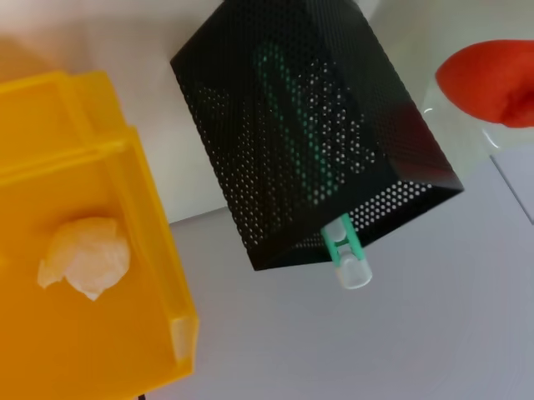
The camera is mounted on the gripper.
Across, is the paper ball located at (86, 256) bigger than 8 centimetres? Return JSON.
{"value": false}
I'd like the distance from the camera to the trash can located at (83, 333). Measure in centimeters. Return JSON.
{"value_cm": 32.9}
